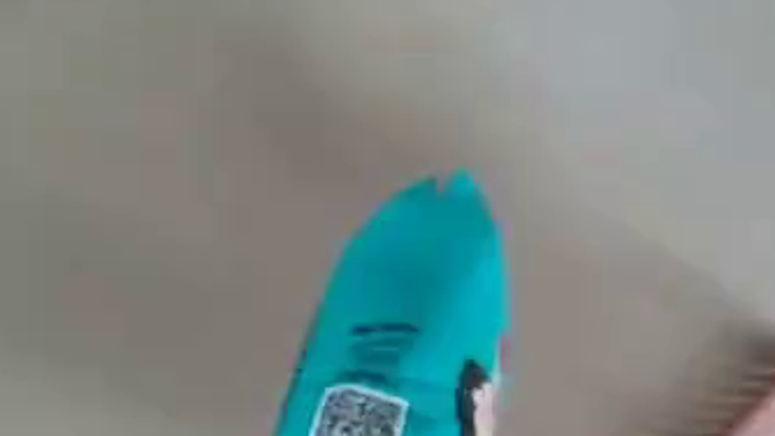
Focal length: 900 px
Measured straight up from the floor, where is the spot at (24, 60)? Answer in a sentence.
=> It's 0.0 centimetres up.
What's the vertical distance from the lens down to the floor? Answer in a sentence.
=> The camera is at 50.6 centimetres.
